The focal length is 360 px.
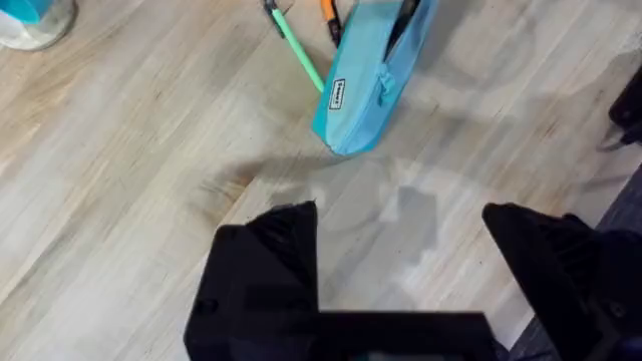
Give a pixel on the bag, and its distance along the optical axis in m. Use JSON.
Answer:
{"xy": [371, 74], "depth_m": 0.347}

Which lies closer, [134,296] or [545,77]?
[134,296]

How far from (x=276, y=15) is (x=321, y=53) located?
2.62 inches

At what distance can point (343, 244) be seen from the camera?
16.70 inches

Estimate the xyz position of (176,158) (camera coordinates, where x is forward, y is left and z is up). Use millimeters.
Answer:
(420, 163, 29)

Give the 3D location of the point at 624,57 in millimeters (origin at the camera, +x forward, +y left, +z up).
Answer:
(445, -373, 154)

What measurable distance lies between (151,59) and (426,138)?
33.4 cm

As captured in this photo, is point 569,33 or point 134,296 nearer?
point 134,296

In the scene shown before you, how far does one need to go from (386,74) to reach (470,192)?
0.190 meters

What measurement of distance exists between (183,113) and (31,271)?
244 mm

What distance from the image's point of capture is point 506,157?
43.5 cm

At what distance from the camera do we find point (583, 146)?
0.439 meters

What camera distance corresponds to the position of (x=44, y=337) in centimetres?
40.8

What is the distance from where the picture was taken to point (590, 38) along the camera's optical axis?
0.444 meters

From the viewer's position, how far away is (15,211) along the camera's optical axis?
41.2 centimetres

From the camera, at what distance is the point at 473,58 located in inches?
17.24

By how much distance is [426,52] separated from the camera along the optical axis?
0.436 m
